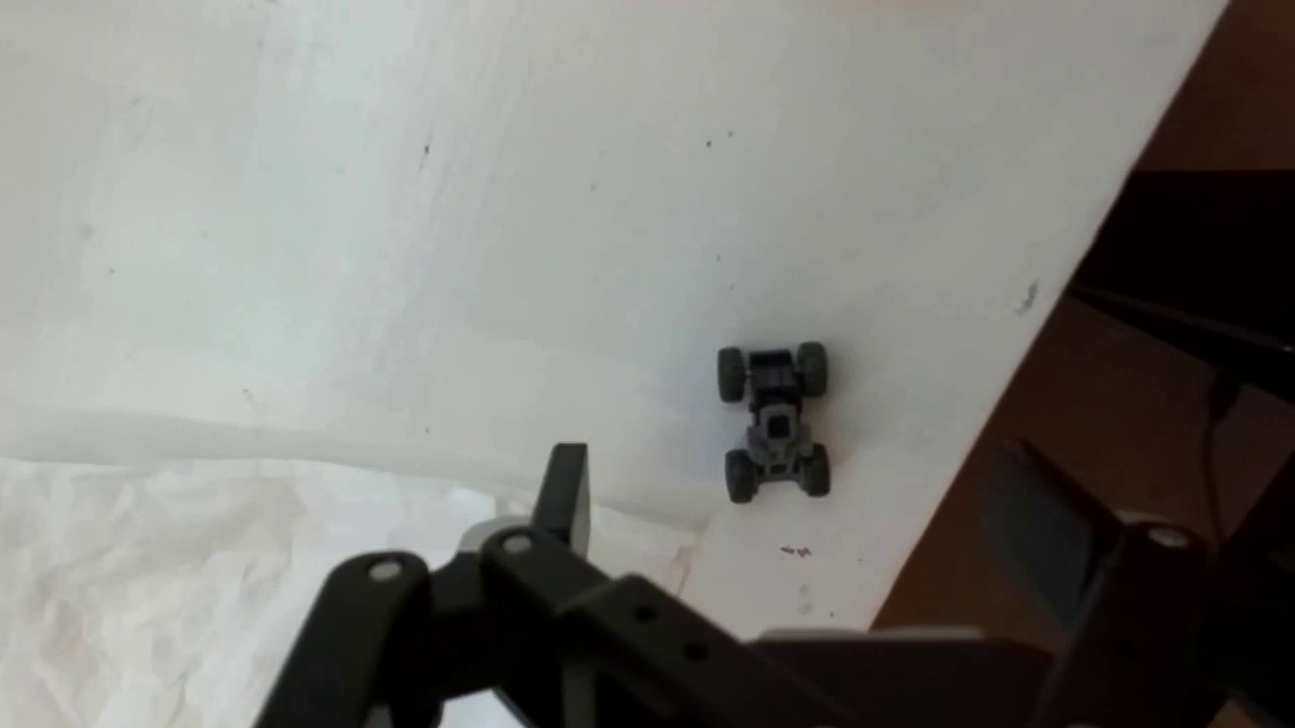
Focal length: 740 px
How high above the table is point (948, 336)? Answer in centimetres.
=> Approx. 0.0 centimeters
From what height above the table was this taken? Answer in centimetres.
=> Approx. 17.2 centimeters
